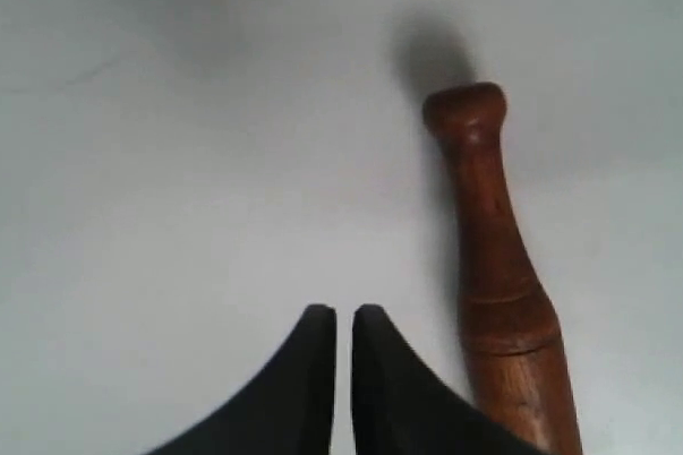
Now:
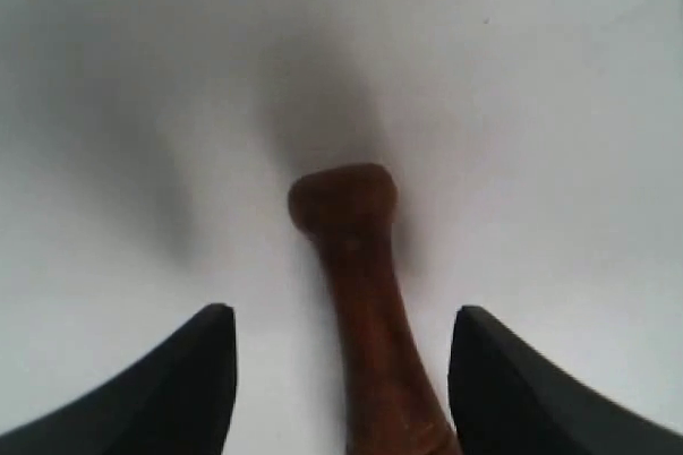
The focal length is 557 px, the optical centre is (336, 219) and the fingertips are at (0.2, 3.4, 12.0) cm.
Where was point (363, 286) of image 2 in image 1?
[478, 170]
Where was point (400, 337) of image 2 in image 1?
[504, 209]
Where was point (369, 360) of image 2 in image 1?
[480, 226]
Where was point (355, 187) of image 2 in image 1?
[476, 97]
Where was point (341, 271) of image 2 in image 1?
[461, 159]
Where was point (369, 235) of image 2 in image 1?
[485, 132]
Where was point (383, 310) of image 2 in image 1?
[492, 188]
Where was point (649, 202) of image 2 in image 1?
out of view
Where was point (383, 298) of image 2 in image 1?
[493, 178]
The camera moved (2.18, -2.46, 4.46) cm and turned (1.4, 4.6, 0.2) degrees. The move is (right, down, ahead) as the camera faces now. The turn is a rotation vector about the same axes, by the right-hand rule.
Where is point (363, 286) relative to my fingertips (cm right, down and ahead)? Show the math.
In image 1: (478, 170)
Lens distortion: small
Without the rotation = (478, 170) rotated by (-1.4, -4.6, -0.2) degrees = (431, 184)
Parallax in y = 184 - 286 = -102 px
Pixels from centre = 184 - 219 = -35 px
Depth = (focal length · move down - pixels from centre · move ahead) / parallax = (557 · (-2.46) - (-35) · 4.46) / (-102) = (-1370.22 - (-156.1)) / (-102) = -1214.12 / (-102) = 11.9 cm
Right of the camera = (x - centre x) · depth / focal length = (363 - 336) · 11.9 / 557 = 0.6 cm
Down from the camera = (y - centre y) · depth / focal length = (286 - 219) · 11.9 / 557 = 1.4 cm
From the fingertips = (right, down, depth) - fingertips = (0.6, 1.4, 11.9) - (0.2, 3.4, 12.0) = (0.4, -2.0, -0.1) cm
Would closing now pinch that exact spot? no
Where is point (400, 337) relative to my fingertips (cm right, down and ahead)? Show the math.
In image 1: (504, 209)
Lens distortion: small
Without the rotation = (504, 209) rotated by (-1.4, -4.6, -0.2) degrees = (456, 222)
Parallax in y = 222 - 337 = -115 px
Pixels from centre = 222 - 219 = 3 px
Depth = (focal length · move down - pixels from centre · move ahead) / parallax = (557 · (-2.46) - 3 · 4.46) / (-115) = (-1370.22 - 13.38) / (-115) = -1383.6 / (-115) = 12.0 cm
Right of the camera = (x - centre x) · depth / focal length = (400 - 336) · 12.0 / 557 = 1.4 cm
Down from the camera = (y - centre y) · depth / focal length = (337 - 219) · 12.0 / 557 = 2.5 cm
From the fingertips = (right, down, depth) - fingertips = (1.4, 2.5, 12.0) - (0.2, 3.4, 12.0) = (1.2, -0.9, 0.0) cm
Would closing now pinch that exact spot? yes
